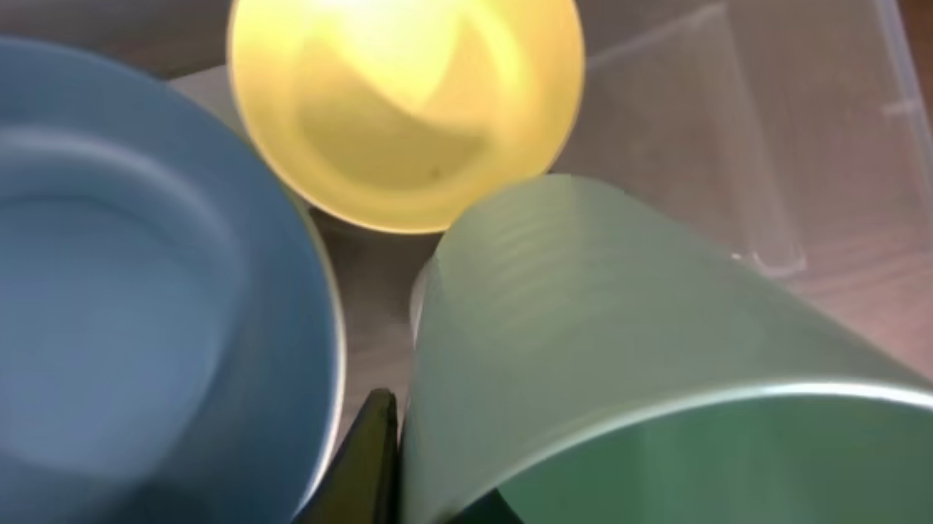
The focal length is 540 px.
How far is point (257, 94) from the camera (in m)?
0.196
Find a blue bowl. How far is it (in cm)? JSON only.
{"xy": [112, 337], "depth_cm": 20.9}
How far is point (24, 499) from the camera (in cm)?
19.7
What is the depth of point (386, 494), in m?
0.063
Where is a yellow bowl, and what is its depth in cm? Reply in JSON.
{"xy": [408, 50], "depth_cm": 23.4}
